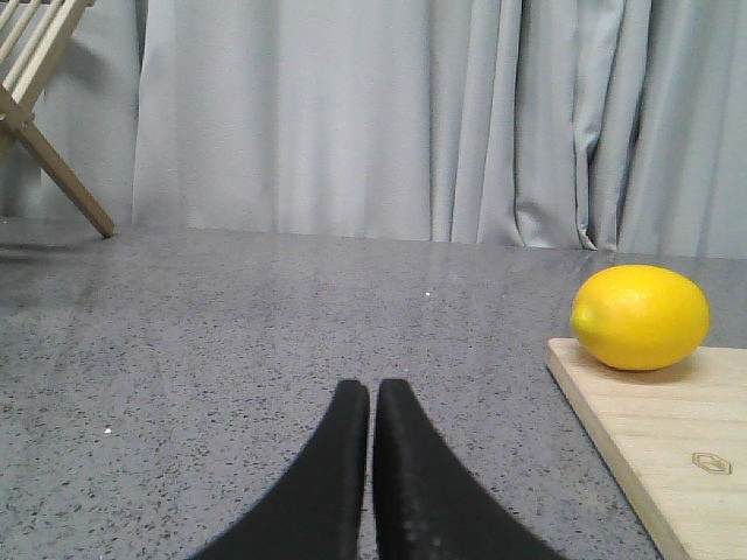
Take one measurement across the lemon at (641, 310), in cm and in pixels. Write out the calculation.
Actual size ≈ 6.5 cm
Edge pixels: (641, 265), (641, 370)
Size in the image = 370 - 265 = 105 px
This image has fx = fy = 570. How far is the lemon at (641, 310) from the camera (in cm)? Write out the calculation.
Distance = focal length * actual size / size in the image = 570 * 6.5 / 105 = 35.3 cm
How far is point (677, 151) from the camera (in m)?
0.71
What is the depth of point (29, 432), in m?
0.30
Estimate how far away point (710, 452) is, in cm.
28.3
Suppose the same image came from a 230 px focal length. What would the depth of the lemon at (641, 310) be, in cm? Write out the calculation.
Distance = focal length * actual size / size in the image = 230 * 6.5 / 105 = 14.2 cm
